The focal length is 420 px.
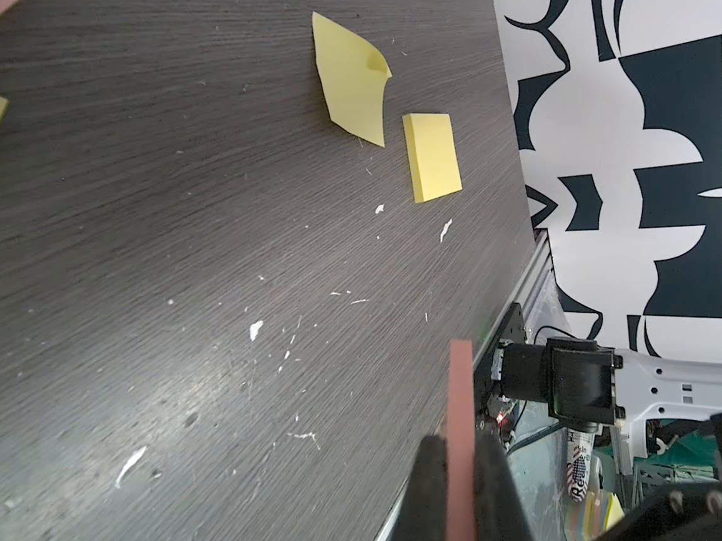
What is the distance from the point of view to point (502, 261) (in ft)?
1.844

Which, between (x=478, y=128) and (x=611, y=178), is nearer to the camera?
(x=478, y=128)

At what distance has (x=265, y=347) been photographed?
265 millimetres

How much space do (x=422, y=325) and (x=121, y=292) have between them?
0.811 feet

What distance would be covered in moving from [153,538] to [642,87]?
707 millimetres

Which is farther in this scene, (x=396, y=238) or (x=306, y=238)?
(x=396, y=238)

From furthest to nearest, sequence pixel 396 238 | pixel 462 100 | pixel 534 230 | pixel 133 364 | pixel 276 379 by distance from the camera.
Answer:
pixel 534 230, pixel 462 100, pixel 396 238, pixel 276 379, pixel 133 364

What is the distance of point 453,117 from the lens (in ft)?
1.471

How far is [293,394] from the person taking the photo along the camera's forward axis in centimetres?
28.0

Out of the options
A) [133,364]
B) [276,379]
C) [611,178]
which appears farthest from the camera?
[611,178]

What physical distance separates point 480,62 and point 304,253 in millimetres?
382

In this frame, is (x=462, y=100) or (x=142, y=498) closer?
(x=142, y=498)

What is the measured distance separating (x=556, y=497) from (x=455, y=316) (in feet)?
1.586

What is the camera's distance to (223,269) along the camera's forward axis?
0.243 meters

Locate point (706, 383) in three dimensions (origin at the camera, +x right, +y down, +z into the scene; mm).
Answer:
(327, 103, 351)

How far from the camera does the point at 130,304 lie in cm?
21.1

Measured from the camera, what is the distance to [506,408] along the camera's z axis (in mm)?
511

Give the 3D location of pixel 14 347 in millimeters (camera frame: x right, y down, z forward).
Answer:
(-120, 24, 184)

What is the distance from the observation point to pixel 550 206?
0.707 metres

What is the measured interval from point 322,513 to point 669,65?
666mm

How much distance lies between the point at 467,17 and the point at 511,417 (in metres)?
0.478

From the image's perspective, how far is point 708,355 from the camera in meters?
0.646

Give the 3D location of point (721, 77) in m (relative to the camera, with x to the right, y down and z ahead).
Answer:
(0.503, -0.253, 0.476)
